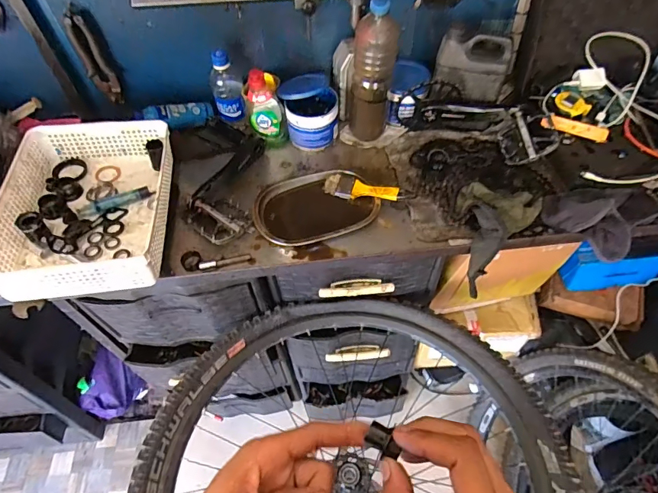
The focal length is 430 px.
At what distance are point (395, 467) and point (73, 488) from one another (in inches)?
55.51

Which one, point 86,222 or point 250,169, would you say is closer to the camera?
point 86,222

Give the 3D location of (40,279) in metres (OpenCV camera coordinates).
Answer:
(-0.414, 0.048, 0.622)

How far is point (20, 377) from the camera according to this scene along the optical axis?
105.8 centimetres

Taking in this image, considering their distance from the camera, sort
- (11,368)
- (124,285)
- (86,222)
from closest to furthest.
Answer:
(124,285) → (86,222) → (11,368)

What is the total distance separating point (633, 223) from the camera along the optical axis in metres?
0.721

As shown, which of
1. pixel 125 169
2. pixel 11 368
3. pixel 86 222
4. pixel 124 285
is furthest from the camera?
pixel 11 368

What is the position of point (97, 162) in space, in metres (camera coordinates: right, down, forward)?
(-0.444, -0.161, 0.829)

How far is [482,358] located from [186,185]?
64.3 centimetres

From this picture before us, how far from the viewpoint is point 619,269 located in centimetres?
102.2

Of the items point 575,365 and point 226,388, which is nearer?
point 575,365

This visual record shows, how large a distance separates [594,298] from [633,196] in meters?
0.395

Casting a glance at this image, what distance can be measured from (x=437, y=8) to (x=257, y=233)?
0.528 meters

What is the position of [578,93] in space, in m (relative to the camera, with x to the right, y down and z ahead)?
(0.476, -0.293, 0.828)

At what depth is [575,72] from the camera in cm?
85.2

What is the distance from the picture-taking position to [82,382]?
1.244m

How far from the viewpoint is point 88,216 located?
746 millimetres

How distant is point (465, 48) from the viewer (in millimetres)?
775

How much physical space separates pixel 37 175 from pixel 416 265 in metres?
0.698

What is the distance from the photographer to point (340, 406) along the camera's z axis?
4.181 feet

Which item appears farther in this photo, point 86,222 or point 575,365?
point 575,365

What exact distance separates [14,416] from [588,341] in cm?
156.7

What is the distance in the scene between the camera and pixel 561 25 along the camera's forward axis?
816 mm
